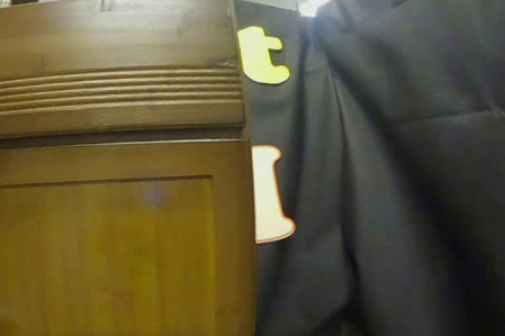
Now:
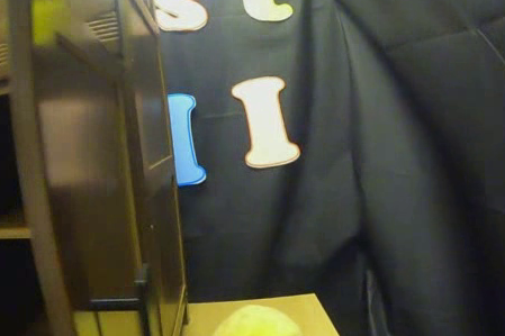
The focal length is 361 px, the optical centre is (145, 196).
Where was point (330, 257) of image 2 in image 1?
[317, 327]
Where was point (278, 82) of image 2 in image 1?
[274, 151]
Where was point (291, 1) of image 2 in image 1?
[288, 63]
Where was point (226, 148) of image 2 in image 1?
hidden
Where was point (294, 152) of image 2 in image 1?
[289, 227]
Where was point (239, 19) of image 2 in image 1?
[233, 79]
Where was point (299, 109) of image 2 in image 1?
[291, 180]
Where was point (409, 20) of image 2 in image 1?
[424, 96]
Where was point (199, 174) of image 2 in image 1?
hidden
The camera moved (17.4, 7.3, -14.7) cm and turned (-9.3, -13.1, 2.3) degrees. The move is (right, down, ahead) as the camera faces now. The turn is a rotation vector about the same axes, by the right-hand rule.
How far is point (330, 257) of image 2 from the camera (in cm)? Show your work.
In image 1: (317, 327)
Lens distortion: too large to triangulate
Estimated depth ≈ 102.6 cm
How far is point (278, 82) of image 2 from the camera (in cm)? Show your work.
In image 1: (274, 151)
Lens distortion: too large to triangulate
Estimated depth ≈ 102.6 cm
